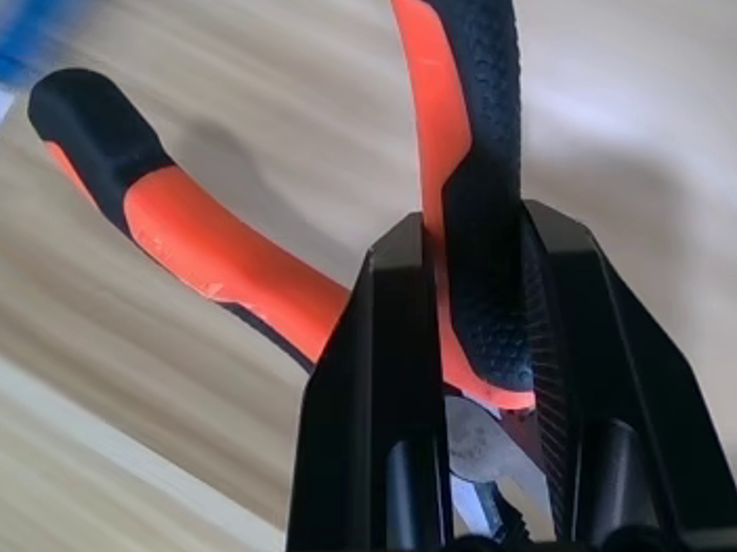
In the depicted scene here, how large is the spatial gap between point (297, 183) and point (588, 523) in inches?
6.26

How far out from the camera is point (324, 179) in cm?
23.0

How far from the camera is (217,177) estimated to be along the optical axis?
238 mm

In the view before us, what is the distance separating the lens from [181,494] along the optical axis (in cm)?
25.2

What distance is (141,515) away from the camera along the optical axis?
10.07 inches

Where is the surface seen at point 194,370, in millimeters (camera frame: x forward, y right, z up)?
(247, -50, -26)

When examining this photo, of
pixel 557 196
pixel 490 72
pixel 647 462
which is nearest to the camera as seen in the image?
pixel 647 462

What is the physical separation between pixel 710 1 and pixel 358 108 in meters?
0.097

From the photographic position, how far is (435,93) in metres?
0.114

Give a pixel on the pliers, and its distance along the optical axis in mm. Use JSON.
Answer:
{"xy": [467, 43], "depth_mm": 108}

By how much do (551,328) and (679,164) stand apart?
0.414ft

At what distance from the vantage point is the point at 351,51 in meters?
0.225

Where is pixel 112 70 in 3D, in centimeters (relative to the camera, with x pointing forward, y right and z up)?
(24.4, -7.5, 6.1)

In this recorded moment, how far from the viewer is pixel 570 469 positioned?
0.289 ft

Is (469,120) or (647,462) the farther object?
(469,120)

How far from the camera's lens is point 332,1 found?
226 mm

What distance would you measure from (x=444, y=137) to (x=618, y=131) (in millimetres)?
109

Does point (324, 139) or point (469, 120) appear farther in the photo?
point (324, 139)
